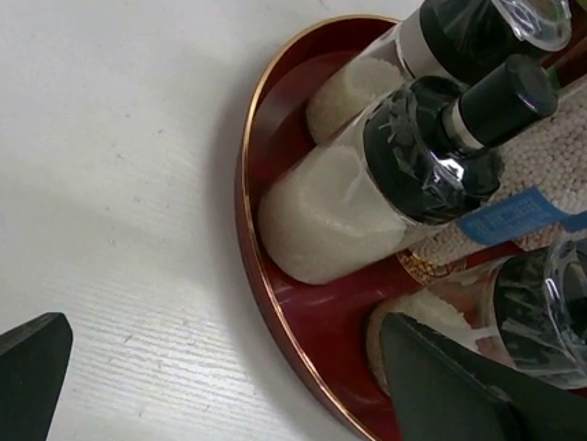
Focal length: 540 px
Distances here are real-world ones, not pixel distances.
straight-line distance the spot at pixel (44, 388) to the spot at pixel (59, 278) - 10.6 cm
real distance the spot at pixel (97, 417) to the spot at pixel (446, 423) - 15.8 cm
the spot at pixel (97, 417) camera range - 20.9 cm
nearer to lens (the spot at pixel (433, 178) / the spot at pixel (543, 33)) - The spot at pixel (433, 178)
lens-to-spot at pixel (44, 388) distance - 12.4 cm
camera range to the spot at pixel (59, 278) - 22.1 cm
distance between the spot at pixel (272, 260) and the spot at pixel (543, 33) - 15.8 cm
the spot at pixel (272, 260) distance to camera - 28.2 cm
